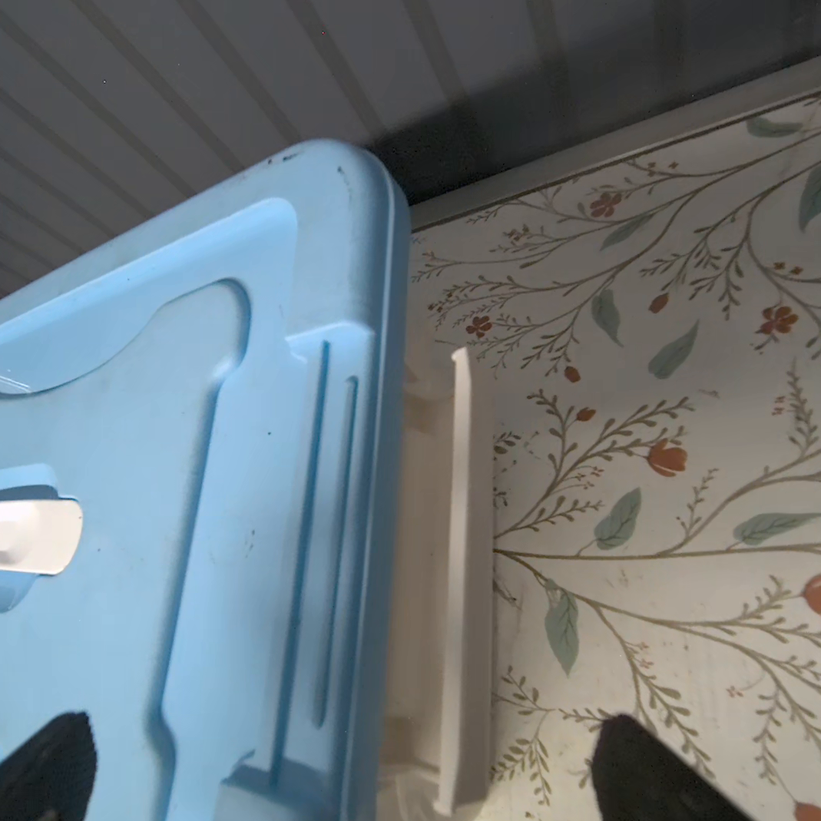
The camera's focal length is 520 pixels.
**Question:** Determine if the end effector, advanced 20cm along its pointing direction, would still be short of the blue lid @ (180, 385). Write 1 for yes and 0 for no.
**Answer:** 0

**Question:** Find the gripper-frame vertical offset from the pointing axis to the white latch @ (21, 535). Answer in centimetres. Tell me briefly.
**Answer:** Shift 2.4cm down.

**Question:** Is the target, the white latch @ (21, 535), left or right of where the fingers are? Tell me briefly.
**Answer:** Left!

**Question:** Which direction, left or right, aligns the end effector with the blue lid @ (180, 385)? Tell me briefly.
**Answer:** Going by the photo, left.

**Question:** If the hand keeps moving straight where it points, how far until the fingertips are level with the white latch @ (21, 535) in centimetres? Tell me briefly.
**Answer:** Around 9.5cm forward.

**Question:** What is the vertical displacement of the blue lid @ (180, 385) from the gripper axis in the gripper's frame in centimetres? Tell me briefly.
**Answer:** Offset is 3.1cm up.

